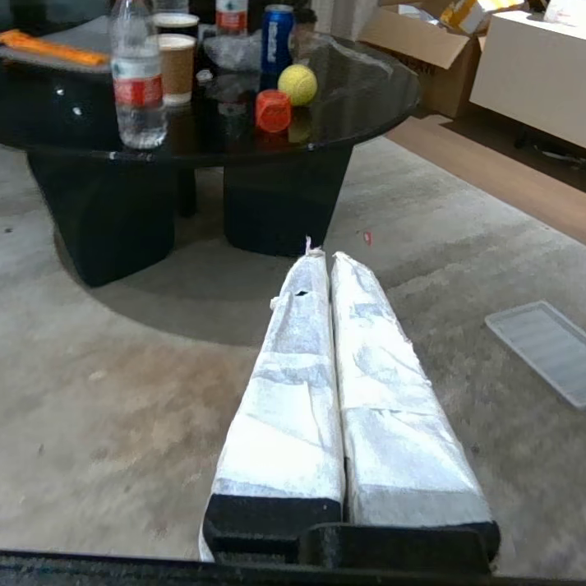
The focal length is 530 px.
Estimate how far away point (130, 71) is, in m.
0.691
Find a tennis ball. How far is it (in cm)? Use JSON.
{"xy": [296, 83], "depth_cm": 88.9}
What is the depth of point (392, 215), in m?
1.515
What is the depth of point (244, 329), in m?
1.111
